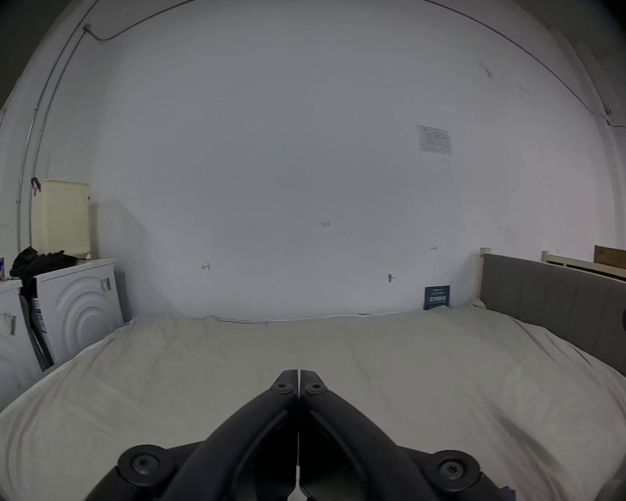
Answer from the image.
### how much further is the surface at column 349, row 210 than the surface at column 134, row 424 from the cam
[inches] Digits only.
33.0

